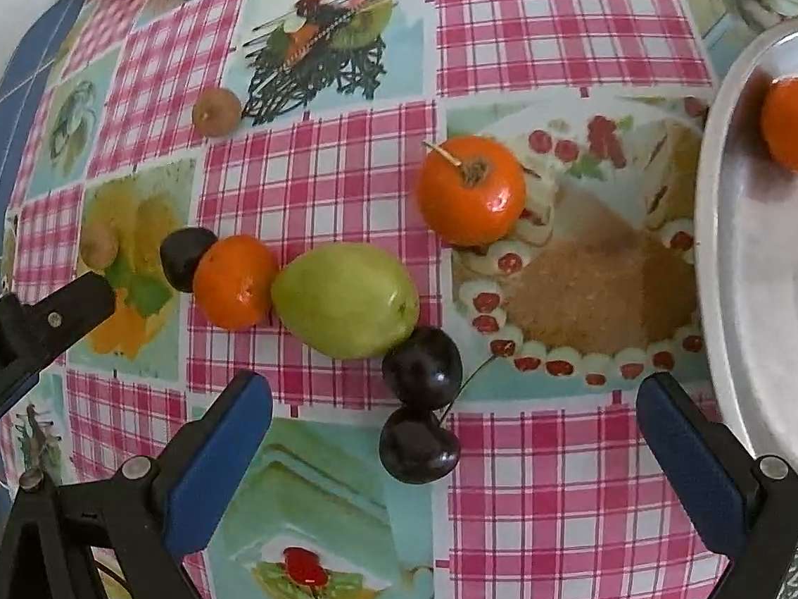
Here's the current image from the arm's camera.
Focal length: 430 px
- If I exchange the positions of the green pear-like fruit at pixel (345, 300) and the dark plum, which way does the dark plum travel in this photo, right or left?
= right
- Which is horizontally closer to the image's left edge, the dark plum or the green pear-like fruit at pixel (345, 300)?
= the dark plum
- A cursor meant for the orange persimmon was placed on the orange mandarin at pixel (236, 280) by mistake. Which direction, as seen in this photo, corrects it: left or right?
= right
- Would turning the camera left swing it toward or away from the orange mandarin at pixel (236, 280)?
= toward
